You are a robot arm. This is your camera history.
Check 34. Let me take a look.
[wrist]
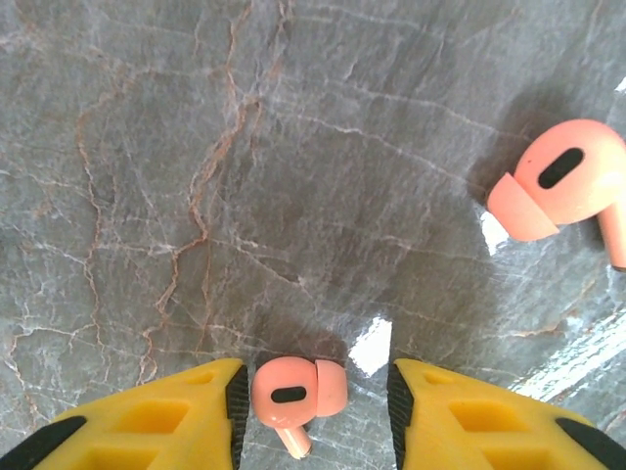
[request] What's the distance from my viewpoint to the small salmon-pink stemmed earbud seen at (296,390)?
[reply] ~8 centimeters.
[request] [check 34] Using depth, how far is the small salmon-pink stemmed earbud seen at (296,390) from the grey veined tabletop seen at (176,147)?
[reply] ~6 centimeters.
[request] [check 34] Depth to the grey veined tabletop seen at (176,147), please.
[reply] ~8 centimeters.
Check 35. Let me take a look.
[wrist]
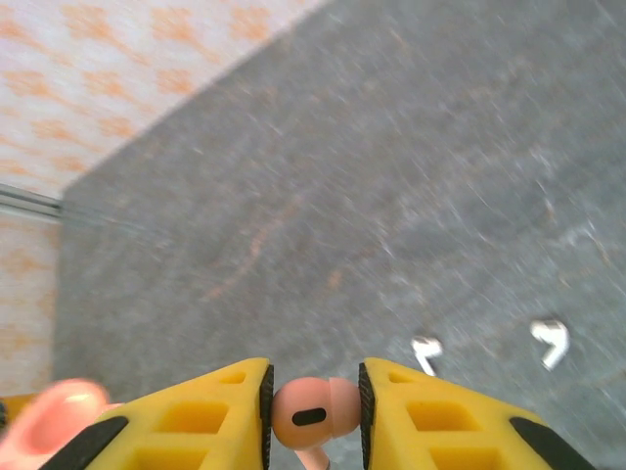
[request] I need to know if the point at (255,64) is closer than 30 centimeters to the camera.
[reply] No.
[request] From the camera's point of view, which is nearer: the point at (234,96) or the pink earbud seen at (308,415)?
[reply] The pink earbud seen at (308,415).
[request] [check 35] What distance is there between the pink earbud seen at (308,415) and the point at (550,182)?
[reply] ~29 centimeters.
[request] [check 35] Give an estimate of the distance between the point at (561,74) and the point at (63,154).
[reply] ~72 centimeters.
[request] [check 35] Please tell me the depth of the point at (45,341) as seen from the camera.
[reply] ~69 centimeters.
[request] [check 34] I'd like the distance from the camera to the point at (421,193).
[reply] ~7 centimeters.
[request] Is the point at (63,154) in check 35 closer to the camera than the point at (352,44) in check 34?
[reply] No.
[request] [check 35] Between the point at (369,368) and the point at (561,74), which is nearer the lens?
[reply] The point at (369,368).
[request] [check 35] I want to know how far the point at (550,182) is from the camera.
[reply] ~30 centimeters.
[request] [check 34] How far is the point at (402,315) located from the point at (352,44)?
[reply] ~6 centimeters.
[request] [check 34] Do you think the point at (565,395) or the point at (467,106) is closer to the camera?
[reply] The point at (467,106).
